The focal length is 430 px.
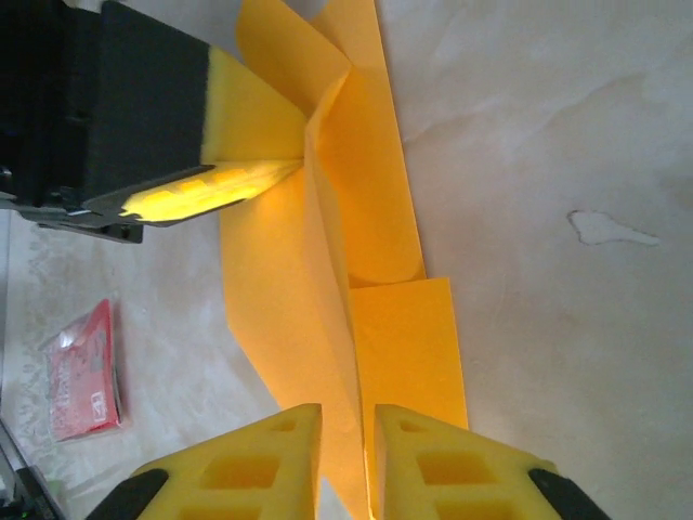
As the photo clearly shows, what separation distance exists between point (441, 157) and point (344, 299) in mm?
50

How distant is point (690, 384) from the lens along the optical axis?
76mm

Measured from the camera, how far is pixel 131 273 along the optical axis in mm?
257

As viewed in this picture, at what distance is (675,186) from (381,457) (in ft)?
0.24

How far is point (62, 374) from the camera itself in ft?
1.05

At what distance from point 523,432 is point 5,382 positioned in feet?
2.14

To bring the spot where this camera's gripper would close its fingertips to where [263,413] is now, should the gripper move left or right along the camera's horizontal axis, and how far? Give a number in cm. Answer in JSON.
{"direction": "left", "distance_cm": 3.2}

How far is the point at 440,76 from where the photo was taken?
114 mm

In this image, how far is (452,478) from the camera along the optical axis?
72mm

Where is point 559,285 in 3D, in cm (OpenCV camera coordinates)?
(4.6, 0.5, 9.2)

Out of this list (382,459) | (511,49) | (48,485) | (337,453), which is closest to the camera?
(382,459)

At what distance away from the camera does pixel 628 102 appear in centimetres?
8.4

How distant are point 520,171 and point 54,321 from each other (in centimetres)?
42.3

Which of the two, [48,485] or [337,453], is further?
[48,485]

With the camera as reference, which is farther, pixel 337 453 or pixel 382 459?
pixel 337 453

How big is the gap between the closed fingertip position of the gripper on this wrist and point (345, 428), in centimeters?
4.3

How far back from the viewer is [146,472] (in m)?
0.06

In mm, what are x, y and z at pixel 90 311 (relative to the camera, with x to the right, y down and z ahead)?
(-173, 32, 286)

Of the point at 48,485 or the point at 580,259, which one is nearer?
the point at 580,259

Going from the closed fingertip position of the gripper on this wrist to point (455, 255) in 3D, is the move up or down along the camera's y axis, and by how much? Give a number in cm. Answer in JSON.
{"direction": "up", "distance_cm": 3.8}

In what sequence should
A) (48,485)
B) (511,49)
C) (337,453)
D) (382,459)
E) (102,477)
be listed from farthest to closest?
(48,485) → (102,477) → (337,453) → (511,49) → (382,459)

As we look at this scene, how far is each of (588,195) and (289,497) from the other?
3.18 inches

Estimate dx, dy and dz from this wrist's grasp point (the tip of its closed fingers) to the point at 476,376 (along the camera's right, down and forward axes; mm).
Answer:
(31, -8, 11)

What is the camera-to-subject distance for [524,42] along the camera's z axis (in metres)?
0.10

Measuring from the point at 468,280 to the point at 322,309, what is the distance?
0.05 m

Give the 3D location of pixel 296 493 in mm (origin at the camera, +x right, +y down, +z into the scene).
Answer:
(-7, 32, 59)

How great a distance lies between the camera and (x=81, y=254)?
329 mm
